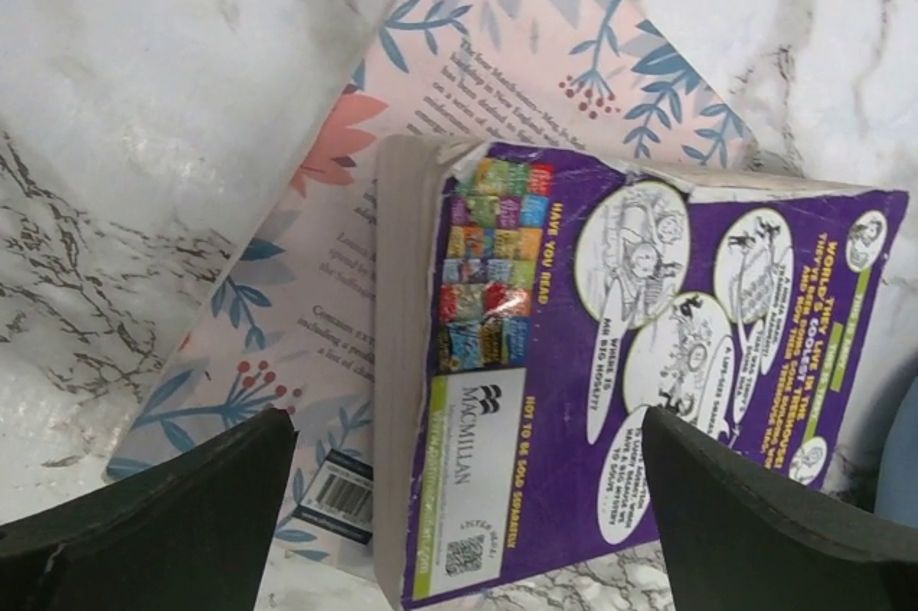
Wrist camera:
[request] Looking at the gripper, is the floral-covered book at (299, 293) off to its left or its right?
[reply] left
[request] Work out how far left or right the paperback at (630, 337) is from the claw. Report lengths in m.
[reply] 0.047 m right
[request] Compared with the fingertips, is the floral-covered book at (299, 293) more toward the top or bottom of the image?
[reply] top
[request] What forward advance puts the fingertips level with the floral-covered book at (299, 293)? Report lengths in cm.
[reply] 4.0 cm
